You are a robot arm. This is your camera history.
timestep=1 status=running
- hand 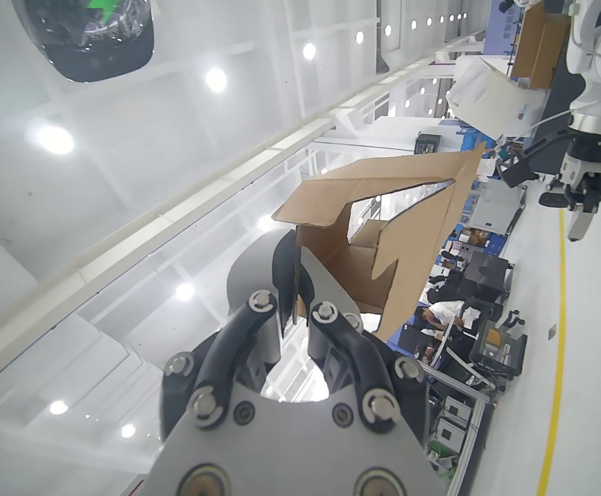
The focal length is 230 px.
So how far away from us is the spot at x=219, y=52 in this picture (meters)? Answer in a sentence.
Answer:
From the lens, the spot at x=219, y=52 is about 4.29 m away.
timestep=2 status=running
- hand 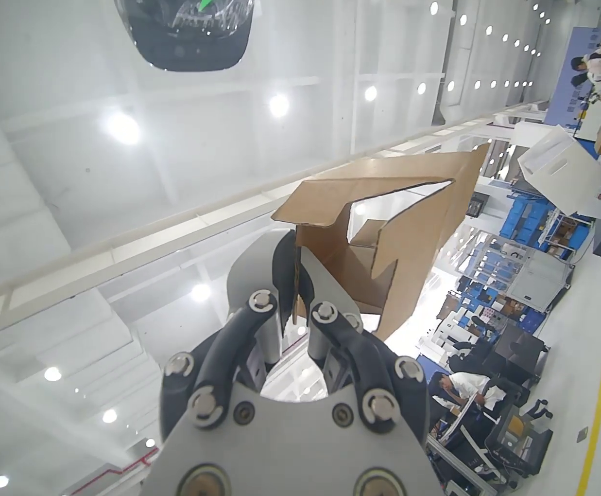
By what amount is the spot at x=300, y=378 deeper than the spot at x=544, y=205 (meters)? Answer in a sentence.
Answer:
In this image, the spot at x=300, y=378 is behind the spot at x=544, y=205 by roughly 2.64 m.
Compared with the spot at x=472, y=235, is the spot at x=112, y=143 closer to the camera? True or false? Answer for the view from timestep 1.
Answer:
True.
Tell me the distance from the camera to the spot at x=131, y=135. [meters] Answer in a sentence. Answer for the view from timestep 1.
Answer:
The distance from the camera to the spot at x=131, y=135 is 3.88 m.
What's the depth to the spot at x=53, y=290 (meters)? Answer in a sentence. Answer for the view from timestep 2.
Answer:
The spot at x=53, y=290 lies at roughly 3.36 m from the camera.
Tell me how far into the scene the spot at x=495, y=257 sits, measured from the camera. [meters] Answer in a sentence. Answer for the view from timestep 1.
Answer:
Looking through the camera, the spot at x=495, y=257 is about 3.99 m away.
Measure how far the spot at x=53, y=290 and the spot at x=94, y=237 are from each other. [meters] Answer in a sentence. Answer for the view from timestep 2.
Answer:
Measured point to point, the spot at x=53, y=290 and the spot at x=94, y=237 are 1.13 m apart.
